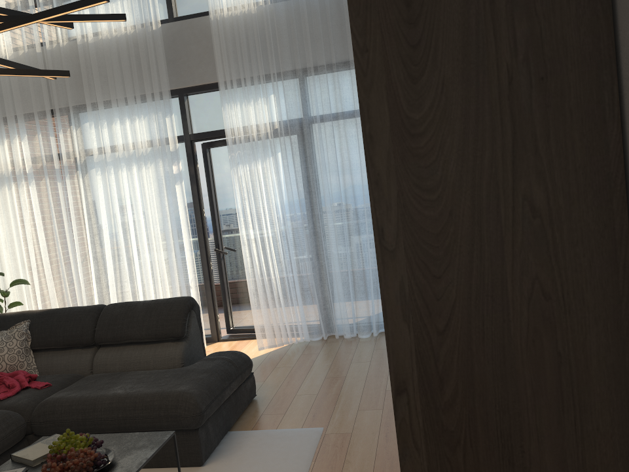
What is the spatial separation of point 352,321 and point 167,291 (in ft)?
5.90

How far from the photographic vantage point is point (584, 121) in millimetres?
728

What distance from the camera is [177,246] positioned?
5461 millimetres

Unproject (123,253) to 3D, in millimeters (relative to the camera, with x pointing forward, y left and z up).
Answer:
(5562, 1834, -163)

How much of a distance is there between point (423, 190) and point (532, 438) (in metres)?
0.36

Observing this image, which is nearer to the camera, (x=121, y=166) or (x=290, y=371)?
(x=290, y=371)

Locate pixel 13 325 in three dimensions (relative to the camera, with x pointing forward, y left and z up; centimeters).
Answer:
(407, 212, -63)

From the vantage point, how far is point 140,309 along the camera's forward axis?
154 inches

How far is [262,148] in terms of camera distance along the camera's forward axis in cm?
528

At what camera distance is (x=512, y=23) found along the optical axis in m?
0.73

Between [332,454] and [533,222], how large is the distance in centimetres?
257

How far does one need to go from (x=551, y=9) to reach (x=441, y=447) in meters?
0.59

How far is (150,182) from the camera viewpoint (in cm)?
546

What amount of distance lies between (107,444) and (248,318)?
10.7 feet

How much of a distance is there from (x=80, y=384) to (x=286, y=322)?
6.77ft

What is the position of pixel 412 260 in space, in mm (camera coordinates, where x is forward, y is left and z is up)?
(783, -132, -34)

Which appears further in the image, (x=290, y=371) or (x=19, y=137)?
(x=19, y=137)

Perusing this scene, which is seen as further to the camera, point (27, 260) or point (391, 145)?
point (27, 260)

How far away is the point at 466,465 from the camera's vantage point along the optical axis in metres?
0.80

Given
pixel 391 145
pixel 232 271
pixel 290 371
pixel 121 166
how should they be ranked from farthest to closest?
pixel 232 271, pixel 121 166, pixel 290 371, pixel 391 145

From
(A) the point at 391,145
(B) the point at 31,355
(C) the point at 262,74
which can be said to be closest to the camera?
(A) the point at 391,145

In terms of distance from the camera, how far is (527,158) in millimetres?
744

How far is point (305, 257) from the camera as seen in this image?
17.6 ft
